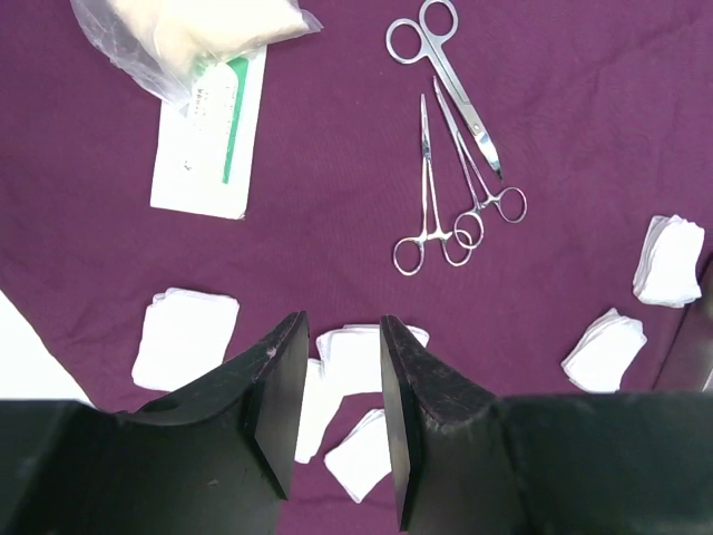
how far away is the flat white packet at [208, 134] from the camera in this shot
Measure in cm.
27.5
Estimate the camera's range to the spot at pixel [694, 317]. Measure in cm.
38.1
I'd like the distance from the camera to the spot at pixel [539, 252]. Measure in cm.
34.8
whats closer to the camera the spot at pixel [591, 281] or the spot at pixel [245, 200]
spot at pixel [245, 200]
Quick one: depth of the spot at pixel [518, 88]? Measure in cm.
31.4
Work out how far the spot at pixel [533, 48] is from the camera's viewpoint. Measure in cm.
30.9
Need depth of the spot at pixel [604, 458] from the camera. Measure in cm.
3.1
